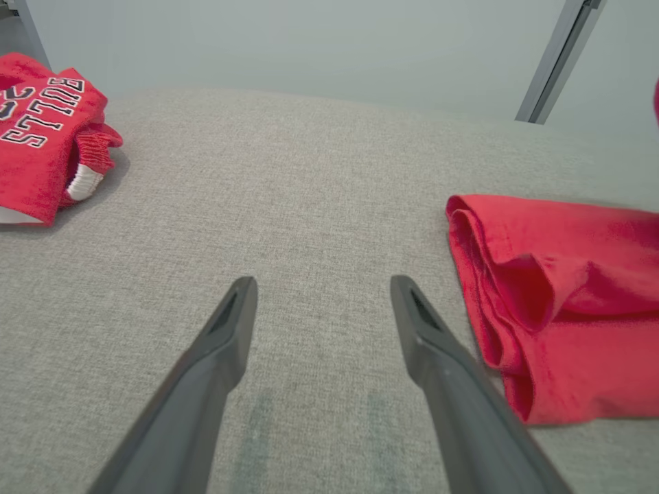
Looking at the spot at (438, 149) and the spot at (218, 269), the one further back is the spot at (438, 149).
Checking the spot at (62, 414) against the spot at (163, 180), the farther from the camera turns out to be the spot at (163, 180).
The range from the camera to the spot at (282, 146) is 28.1 cm.
The 3D distance between the spot at (163, 180) and the spot at (215, 38) comes to 48.5 cm.
The distance from the camera to the spot at (47, 228) is 20.2 cm.
The estimated depth of the spot at (215, 38) from the camera is 58.9 cm.
distance from the spot at (282, 146) to the spot at (438, 149) is roughly 13.4 cm
The distance from the spot at (47, 228) to the spot at (62, 414) is 12.3 cm.
